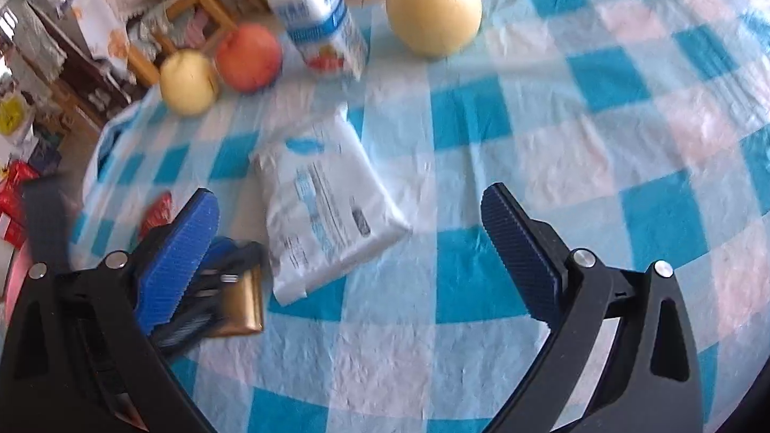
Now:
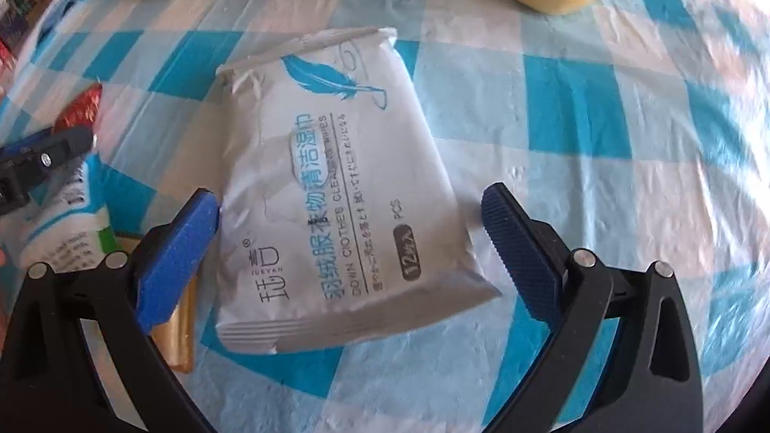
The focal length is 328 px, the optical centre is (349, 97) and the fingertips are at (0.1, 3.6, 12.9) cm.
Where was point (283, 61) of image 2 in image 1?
[284, 142]
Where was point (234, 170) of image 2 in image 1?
[269, 205]
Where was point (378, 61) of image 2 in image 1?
[335, 128]
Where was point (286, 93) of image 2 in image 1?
[288, 159]
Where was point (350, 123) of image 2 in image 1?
[324, 165]
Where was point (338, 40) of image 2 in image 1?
[312, 122]
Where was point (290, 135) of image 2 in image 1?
[294, 179]
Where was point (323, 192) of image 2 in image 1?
[315, 202]
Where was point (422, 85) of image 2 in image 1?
[368, 131]
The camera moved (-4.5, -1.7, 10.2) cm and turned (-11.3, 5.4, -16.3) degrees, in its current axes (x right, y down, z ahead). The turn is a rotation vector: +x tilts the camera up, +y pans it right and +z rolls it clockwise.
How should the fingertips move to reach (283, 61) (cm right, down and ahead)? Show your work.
In image 1: (284, 142)
Lens distortion: small
Corrected for the turn = (284, 142) rotated by (11.3, -5.4, 16.3) degrees = (251, 53)
Disparity in x = 251 - 283 = -32 px
Pixels from centre = 251 - 349 = -98 px
Depth = (focal length * move right - pixels from centre * move ahead) / disparity = (328 * (-4.5) - (-98) * 10.2) / (-32) = (-1476 - (-999.6)) / (-32) = -476.4 / (-32) = 14.9 cm
Right of the camera = (x - centre x) * depth / focal length = (283 - 349) * 14.9 / 328 = -3.0 cm
Down from the camera = (y - centre y) * depth / focal length = (61 - 97) * 14.9 / 328 = -1.6 cm
From the fingertips = (right, down, depth) - fingertips = (-3.0, -1.6, 14.9) - (0.1, 3.6, 12.9) = (-3.1, -5.2, 2.0) cm
Between the fingers? no
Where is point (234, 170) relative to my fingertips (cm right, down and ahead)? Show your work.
In image 1: (269, 205)
Lens distortion: small
Corrected for the turn = (269, 205) rotated by (11.3, -5.4, 16.3) degrees = (221, 109)
Disparity in y = 109 - 170 = -61 px
Pixels from centre = 109 - 97 = 12 px
Depth = (focal length * move down - pixels from centre * move ahead) / disparity = (328 * (-1.7) - 12 * 10.2) / (-61) = (-557.6 - 122.4) / (-61) = -680 / (-61) = 11.1 cm
Right of the camera: about -4.2 cm
Down from the camera: about 2.6 cm
From the fingertips = (right, down, depth) - fingertips = (-4.2, 2.6, 11.1) - (0.1, 3.6, 12.9) = (-4.3, -1.0, -1.8) cm
Between the fingers? maybe
